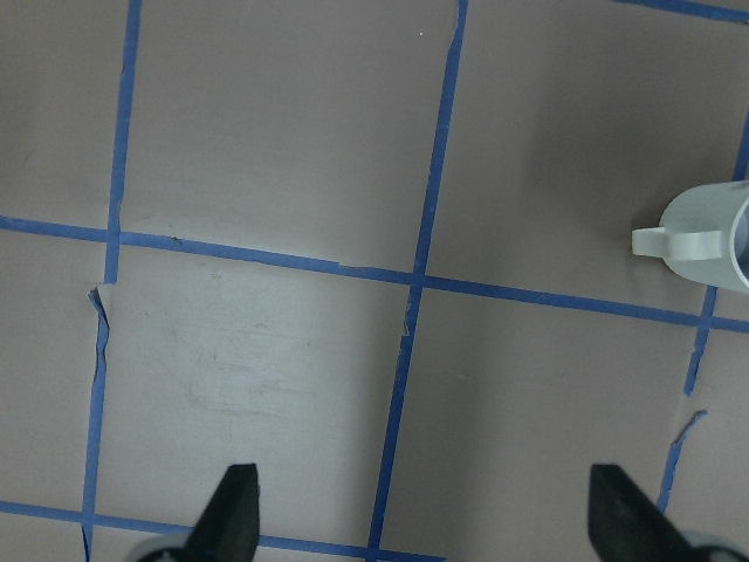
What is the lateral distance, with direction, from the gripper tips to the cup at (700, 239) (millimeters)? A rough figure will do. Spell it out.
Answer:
right: one hundred ninety-eight millimetres
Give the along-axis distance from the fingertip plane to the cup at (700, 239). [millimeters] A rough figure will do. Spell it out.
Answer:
one hundred ninety-nine millimetres
